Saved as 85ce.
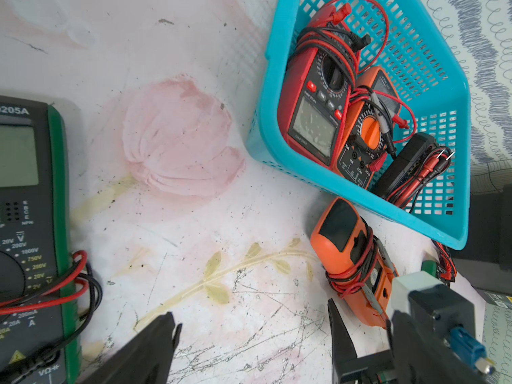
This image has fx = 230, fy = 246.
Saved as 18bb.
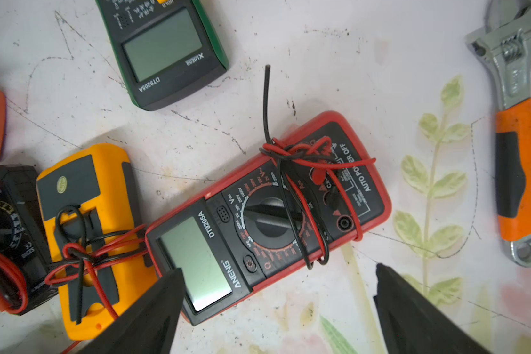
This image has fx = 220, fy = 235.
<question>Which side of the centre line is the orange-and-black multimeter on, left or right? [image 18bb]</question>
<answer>Left</answer>
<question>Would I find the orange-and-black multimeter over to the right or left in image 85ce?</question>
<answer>Right</answer>
